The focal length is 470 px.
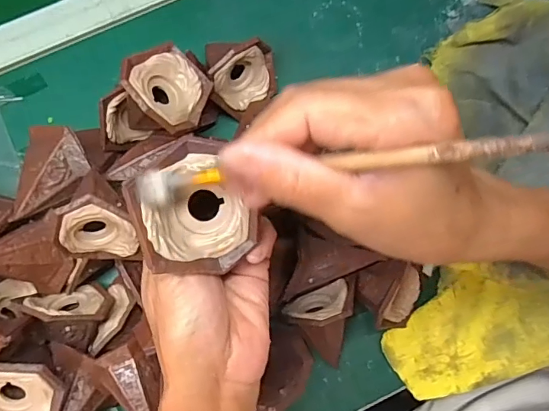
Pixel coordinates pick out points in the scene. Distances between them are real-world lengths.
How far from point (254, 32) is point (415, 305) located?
286 mm

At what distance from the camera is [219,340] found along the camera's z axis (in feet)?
0.76

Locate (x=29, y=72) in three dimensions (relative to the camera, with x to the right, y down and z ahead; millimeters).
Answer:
(-224, -121, 424)

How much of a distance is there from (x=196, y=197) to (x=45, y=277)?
0.18 m

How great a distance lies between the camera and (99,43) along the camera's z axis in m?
0.43

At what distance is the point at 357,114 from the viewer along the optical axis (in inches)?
6.40

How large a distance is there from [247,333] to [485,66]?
13.11 inches

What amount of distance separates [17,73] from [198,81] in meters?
0.19

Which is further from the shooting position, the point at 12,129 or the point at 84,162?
the point at 12,129

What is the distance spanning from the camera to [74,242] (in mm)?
317

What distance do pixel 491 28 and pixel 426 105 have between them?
1.037 feet

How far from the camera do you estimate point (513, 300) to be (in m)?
0.38

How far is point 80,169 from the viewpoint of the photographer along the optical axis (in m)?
0.35

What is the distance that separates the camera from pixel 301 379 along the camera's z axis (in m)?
0.37

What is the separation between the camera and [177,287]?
0.756 feet

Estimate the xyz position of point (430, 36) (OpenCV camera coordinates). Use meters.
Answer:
(0.145, -0.158, 0.441)

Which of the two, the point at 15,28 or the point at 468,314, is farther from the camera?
the point at 15,28

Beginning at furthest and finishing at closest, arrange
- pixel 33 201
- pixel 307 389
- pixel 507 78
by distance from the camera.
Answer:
pixel 507 78 → pixel 307 389 → pixel 33 201

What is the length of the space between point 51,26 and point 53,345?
290 millimetres

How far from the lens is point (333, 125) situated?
0.17 m

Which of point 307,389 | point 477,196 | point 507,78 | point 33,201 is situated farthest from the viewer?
point 507,78

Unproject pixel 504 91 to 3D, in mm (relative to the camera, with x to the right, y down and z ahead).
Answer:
(205, -102, 421)

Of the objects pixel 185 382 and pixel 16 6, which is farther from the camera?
pixel 16 6
